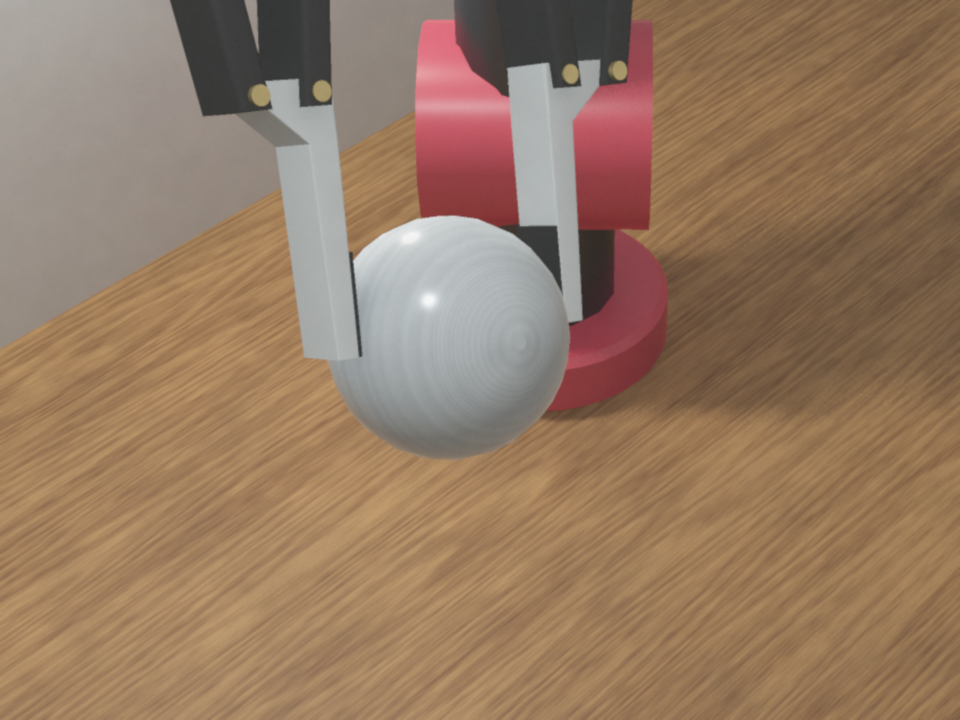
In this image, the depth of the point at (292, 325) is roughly 1025mm.
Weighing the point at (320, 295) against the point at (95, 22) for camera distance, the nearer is the point at (320, 295).
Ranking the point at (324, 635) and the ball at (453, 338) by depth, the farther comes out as the point at (324, 635).
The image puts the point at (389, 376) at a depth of 409mm.
